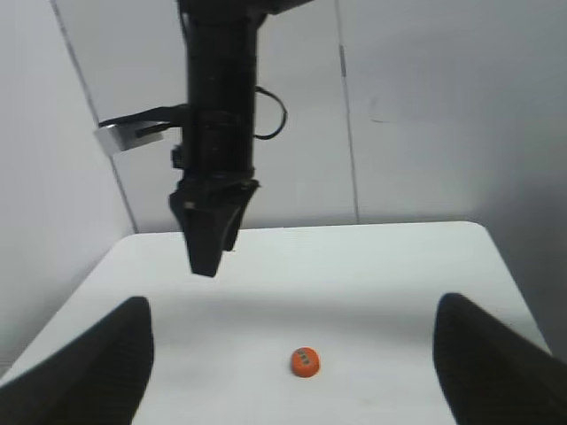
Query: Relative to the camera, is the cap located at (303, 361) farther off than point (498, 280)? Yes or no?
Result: No.
